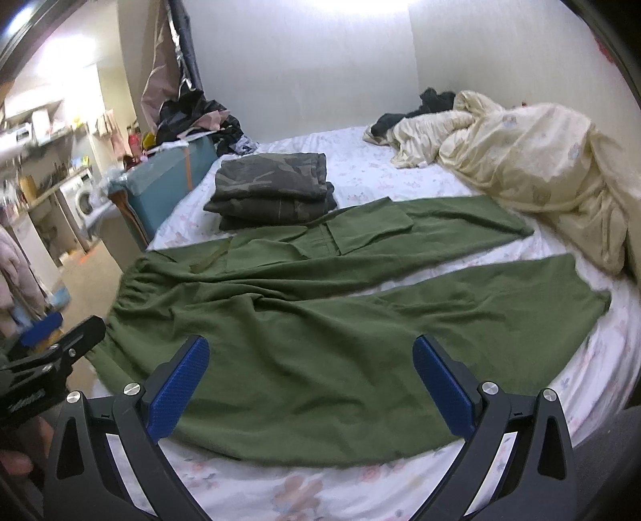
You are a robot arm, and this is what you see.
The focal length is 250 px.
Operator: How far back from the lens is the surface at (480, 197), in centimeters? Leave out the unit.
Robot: 54.2
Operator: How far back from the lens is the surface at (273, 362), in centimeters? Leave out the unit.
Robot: 28.5
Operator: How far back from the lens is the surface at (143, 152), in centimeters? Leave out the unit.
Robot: 85.9
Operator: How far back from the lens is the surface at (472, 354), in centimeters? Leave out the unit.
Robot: 24.4
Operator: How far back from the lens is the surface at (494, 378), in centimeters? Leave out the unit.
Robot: 21.0
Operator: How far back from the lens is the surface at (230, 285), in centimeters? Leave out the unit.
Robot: 38.0
